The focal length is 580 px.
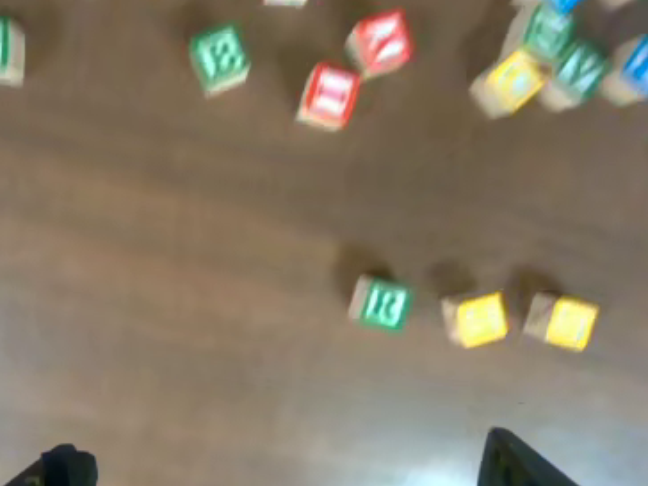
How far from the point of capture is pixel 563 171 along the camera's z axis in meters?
0.445

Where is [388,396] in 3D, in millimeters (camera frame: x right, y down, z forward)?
(47, 114, 432)

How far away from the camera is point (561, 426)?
0.459m

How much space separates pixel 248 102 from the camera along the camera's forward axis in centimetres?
40.0

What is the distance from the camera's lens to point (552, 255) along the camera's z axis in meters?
0.448

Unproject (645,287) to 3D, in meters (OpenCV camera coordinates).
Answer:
(0.244, 0.035, 0.463)

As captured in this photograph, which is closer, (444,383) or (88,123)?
(88,123)

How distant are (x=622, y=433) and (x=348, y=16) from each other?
0.380 metres

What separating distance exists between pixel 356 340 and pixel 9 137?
11.00 inches

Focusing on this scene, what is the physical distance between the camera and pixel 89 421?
0.393 metres

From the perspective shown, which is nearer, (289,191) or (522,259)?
(289,191)

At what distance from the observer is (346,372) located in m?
0.425

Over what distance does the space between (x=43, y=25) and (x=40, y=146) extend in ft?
0.261

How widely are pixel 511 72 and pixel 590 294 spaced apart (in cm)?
17.9

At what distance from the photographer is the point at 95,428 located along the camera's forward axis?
394 millimetres

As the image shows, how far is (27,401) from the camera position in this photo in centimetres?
38.4

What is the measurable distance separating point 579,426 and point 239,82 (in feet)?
1.199

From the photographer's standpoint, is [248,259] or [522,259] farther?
[522,259]

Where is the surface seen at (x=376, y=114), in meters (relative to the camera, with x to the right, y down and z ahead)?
(0.036, -0.090, 0.417)

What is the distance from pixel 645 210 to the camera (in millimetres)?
459

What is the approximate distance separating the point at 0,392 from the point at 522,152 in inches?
16.18
